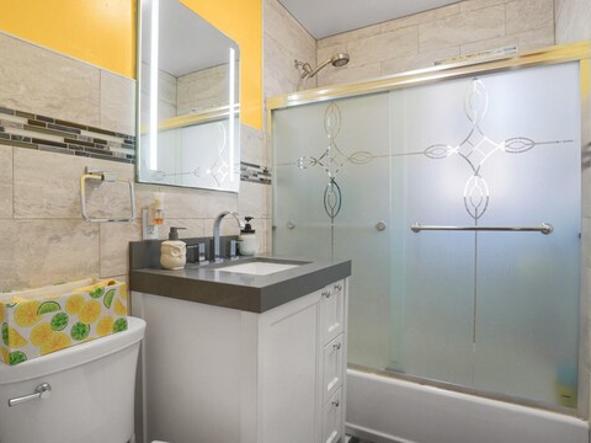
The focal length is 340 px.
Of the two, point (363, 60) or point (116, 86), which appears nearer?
point (116, 86)

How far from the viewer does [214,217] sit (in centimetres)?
169

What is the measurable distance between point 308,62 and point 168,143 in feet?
5.27

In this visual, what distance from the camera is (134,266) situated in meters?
1.26

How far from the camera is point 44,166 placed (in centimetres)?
103

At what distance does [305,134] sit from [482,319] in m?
1.37

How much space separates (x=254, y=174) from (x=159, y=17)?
0.89 meters

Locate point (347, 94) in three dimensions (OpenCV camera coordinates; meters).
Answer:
(0.30, -0.73, 1.95)

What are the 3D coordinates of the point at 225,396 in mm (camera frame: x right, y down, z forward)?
(-216, 543, 1052)

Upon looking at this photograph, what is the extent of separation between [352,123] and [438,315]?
1.14 meters

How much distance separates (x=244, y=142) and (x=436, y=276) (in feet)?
4.11

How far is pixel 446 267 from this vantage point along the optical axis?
1741mm

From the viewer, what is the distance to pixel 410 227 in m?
1.82

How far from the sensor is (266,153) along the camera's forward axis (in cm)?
212

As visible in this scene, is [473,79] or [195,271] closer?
[195,271]

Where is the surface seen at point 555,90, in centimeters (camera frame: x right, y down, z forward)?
(114, -57, 152)

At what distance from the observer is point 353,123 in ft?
6.47

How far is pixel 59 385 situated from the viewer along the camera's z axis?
84cm

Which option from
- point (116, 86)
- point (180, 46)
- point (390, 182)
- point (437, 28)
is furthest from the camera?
point (437, 28)

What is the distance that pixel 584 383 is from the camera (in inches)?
57.5

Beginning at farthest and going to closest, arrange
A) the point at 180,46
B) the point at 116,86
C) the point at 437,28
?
the point at 437,28 > the point at 180,46 > the point at 116,86

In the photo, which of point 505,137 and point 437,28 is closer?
point 505,137

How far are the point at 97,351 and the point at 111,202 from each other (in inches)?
21.1
